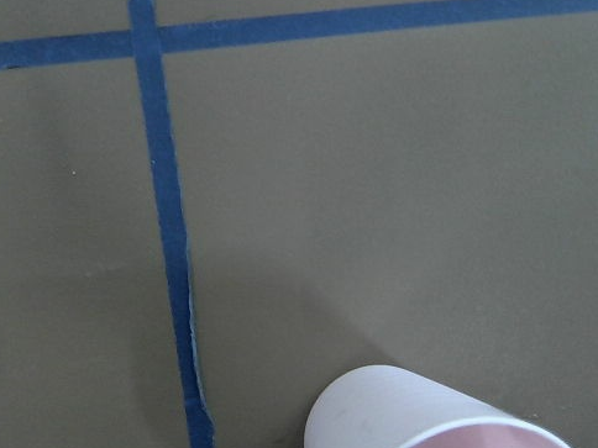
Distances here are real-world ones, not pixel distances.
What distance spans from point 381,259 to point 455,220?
35 mm

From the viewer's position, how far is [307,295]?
227 millimetres

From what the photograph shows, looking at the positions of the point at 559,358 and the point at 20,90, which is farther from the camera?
the point at 559,358

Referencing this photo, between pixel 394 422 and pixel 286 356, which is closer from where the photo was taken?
pixel 394 422

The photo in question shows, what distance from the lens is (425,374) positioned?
0.238 metres

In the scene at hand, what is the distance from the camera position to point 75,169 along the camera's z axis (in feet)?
0.678

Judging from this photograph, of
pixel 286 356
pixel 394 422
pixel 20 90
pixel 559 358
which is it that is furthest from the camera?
pixel 559 358

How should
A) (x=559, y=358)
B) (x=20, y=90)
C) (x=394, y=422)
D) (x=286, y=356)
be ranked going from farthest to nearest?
(x=559, y=358)
(x=286, y=356)
(x=20, y=90)
(x=394, y=422)

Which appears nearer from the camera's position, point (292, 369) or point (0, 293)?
point (0, 293)

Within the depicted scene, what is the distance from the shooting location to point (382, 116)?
229 mm

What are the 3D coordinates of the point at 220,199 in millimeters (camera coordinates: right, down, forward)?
(-30, -9, 218)

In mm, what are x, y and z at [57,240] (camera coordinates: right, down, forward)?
(-89, 6, 207)

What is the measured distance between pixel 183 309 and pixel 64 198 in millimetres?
60

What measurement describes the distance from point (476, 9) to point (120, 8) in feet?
0.457

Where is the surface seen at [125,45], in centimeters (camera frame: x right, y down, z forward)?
(-6.4, -6.6, 20.8)

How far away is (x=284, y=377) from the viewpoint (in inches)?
8.92

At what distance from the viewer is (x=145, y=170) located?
21.2 centimetres

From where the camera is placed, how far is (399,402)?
0.184 m

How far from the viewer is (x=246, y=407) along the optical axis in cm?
22.4

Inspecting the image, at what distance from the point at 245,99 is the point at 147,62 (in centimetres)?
3.8

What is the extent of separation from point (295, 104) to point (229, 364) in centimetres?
10.4

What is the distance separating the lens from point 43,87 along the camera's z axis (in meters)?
0.203
